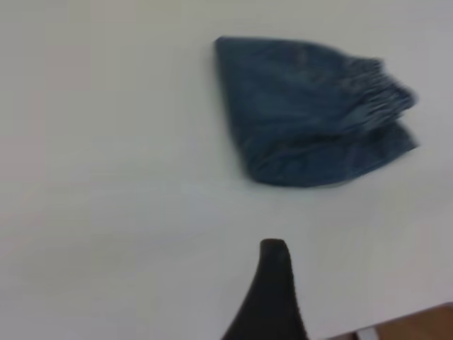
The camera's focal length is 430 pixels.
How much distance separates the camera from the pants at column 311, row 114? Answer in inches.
23.3in
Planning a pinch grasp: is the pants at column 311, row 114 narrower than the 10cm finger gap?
No
